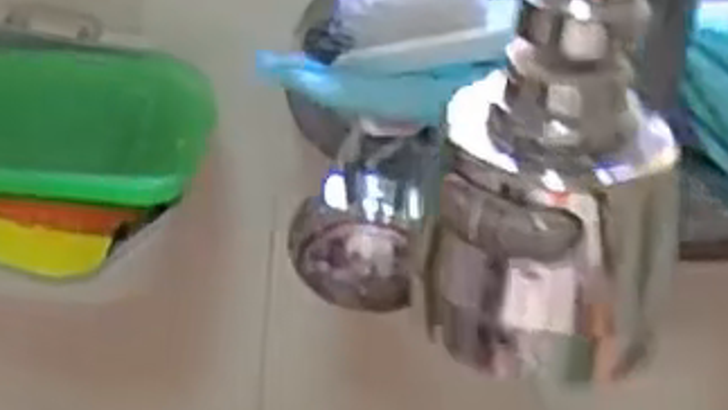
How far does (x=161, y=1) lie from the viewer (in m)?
0.476

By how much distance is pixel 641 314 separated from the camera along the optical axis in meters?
0.282

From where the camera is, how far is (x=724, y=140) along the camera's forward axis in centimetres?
40.3

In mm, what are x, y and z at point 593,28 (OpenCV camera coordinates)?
(42, -33, 258)

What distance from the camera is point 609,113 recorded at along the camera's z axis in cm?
26.6

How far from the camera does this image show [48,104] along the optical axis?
1.466 feet

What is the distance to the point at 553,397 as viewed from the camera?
0.599 metres

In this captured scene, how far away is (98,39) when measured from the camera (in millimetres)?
479

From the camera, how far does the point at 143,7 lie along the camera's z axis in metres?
0.476

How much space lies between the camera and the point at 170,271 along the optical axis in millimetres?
555

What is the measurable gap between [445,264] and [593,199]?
1.27 inches

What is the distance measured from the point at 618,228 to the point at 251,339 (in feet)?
1.083

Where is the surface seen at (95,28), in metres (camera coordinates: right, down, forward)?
(-0.096, -0.064, 0.478)

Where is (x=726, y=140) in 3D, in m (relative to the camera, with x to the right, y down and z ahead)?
(0.102, -0.019, 0.402)

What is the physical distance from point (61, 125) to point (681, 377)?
0.287 m
